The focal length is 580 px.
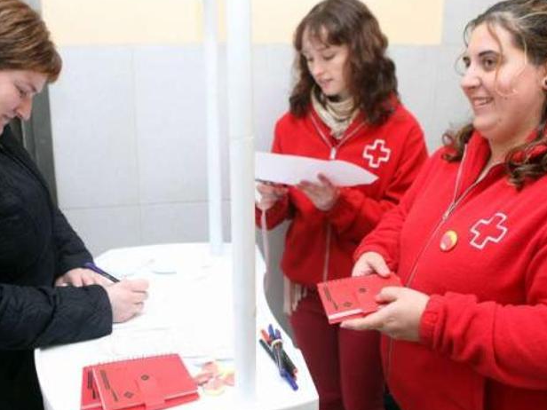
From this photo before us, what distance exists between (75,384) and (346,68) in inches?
42.1

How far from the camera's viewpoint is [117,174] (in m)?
1.73

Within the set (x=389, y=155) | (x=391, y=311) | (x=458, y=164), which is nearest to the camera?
(x=391, y=311)

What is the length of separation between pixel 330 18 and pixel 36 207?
920 mm

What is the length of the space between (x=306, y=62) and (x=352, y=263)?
1.89 ft

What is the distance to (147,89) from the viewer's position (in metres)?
1.69

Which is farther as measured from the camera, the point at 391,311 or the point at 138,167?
the point at 138,167

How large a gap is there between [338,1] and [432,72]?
0.51 m

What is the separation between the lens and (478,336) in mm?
906

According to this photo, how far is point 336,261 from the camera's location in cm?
162

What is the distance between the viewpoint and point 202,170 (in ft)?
5.88

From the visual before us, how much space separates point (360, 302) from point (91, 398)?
0.46m

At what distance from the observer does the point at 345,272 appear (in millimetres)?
1620

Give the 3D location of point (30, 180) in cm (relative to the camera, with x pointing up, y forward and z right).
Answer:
(4, 102, -43)

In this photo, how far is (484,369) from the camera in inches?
36.2

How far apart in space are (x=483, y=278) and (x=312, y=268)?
2.37 ft

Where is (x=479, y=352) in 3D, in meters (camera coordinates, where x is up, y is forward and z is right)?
(-0.23, 0.91, 0.32)

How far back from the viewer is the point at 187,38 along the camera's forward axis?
66.4 inches

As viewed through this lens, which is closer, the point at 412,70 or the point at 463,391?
the point at 463,391

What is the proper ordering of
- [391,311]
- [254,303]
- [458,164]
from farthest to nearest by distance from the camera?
[458,164] → [391,311] → [254,303]

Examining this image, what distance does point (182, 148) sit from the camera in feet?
5.77

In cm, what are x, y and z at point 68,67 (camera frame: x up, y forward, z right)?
(39, 162, -57)

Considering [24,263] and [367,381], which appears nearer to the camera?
[24,263]
